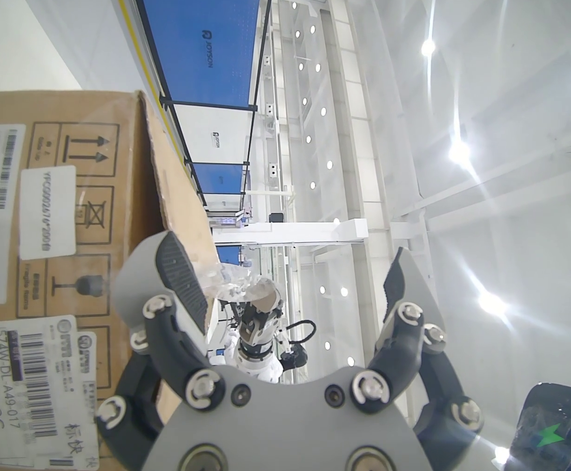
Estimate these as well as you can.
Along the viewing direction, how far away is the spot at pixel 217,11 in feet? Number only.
5.7
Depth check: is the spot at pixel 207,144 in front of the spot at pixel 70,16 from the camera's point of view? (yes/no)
No.
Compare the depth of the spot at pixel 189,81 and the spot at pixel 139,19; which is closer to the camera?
spot at pixel 139,19
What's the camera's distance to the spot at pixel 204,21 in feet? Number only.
6.0
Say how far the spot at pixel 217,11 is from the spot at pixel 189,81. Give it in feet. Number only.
2.7
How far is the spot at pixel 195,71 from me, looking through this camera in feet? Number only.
7.5
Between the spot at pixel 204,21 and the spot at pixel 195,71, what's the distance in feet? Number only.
1.8
